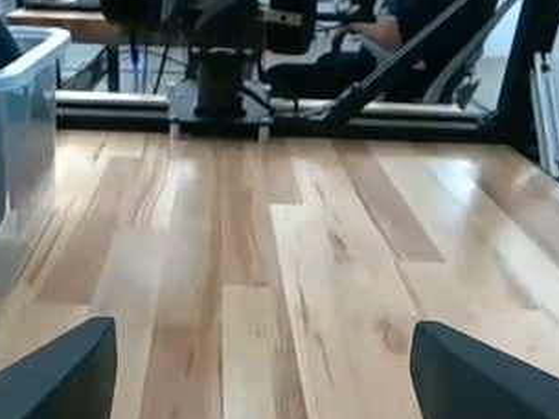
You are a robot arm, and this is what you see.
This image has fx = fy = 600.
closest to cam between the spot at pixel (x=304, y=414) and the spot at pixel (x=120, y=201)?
The spot at pixel (x=304, y=414) is in front.

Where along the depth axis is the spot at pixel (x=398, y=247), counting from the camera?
Approximately 51.0 cm.

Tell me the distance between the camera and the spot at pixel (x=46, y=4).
It's about 176.9 cm away.

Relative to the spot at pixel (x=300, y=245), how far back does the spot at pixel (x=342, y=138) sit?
26.9 cm behind.

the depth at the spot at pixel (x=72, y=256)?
I'd say 44.5 cm.

